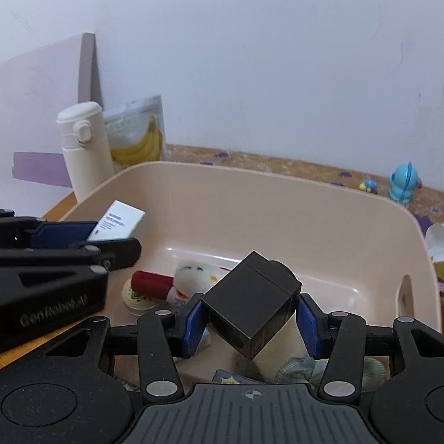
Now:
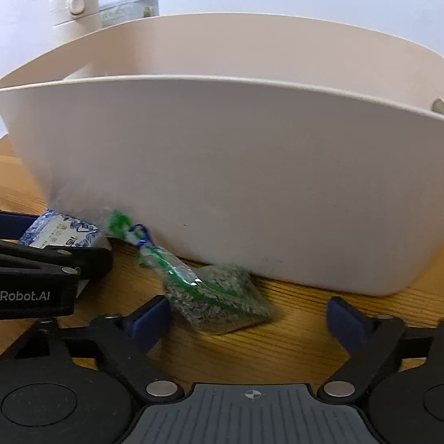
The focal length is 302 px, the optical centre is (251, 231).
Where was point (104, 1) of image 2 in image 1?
[110, 112]
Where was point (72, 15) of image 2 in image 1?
[80, 143]
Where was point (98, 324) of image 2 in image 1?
on the gripper
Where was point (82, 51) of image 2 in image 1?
[95, 207]
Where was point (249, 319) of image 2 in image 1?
out of view
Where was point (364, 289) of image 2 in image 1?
hidden
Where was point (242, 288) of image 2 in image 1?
hidden
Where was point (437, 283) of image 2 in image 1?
hidden
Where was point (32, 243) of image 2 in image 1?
hidden
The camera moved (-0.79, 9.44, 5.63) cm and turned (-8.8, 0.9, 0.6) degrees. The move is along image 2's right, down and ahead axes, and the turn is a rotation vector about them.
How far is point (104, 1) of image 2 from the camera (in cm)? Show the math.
Match in image 1: (110, 112)
Lens distortion: too large to triangulate
Depth by eye ≈ 29.4 cm
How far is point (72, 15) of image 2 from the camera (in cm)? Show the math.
Match in image 1: (80, 143)
Lens distortion: too large to triangulate
Depth by eye ≈ 22.6 cm
